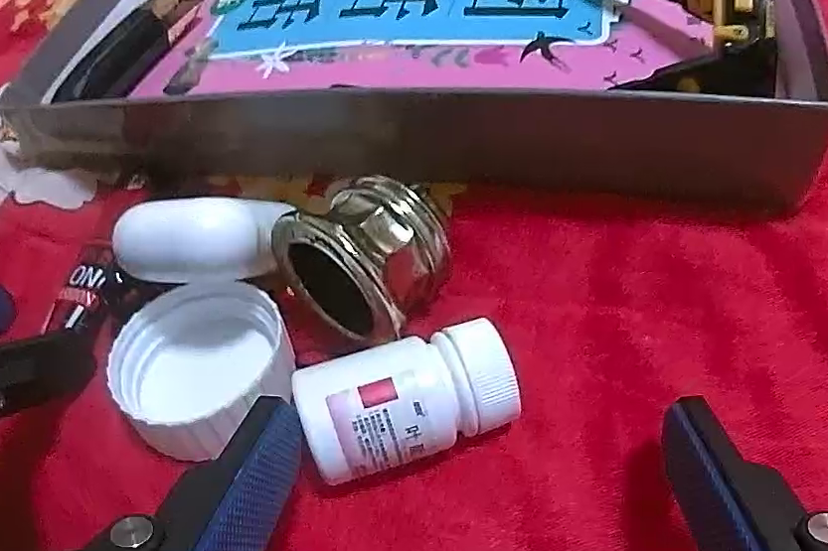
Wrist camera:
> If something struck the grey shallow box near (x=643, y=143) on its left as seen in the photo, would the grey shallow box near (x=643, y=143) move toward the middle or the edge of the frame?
The edge.
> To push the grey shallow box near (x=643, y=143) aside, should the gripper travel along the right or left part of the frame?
Right.
